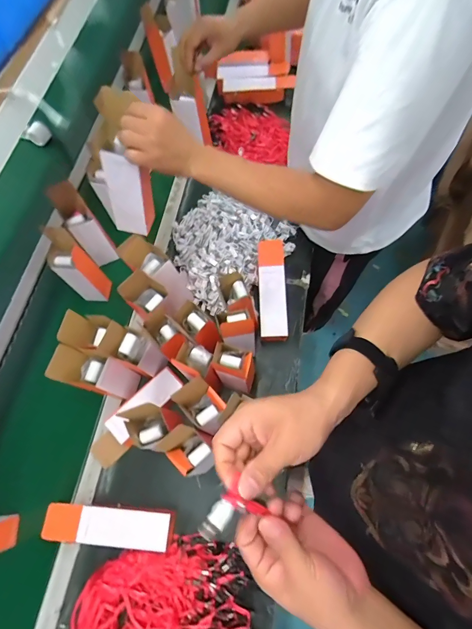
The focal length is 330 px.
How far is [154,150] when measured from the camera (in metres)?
0.499

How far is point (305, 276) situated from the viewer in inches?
34.63

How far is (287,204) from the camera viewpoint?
1.714 ft

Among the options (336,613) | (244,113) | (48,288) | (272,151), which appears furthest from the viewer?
(244,113)

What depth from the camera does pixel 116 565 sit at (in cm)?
64.6

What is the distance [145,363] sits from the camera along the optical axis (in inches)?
28.48

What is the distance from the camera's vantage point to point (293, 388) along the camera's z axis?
772 mm

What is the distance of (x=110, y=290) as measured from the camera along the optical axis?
0.899m

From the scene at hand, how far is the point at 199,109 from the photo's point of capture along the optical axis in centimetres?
77.1

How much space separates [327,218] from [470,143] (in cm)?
113.9

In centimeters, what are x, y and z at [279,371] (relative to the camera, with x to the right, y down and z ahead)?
(10.8, 14.2, 82.3)

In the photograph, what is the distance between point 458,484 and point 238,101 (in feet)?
4.255

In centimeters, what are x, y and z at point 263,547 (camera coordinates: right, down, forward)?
(2.7, 22.4, 31.6)

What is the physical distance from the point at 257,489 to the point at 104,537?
0.511 m

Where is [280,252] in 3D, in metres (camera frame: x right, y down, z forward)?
(0.114, -0.159, 0.846)

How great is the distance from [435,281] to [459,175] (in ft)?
3.228

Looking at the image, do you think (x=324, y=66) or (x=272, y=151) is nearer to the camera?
(x=324, y=66)

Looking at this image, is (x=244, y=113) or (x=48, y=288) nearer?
(x=48, y=288)

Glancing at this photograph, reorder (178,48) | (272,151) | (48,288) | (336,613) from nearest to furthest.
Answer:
1. (336,613)
2. (178,48)
3. (48,288)
4. (272,151)

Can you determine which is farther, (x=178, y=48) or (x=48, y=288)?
(x=48, y=288)

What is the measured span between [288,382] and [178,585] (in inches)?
17.87

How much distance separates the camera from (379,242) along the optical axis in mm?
797

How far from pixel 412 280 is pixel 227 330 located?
1.092ft
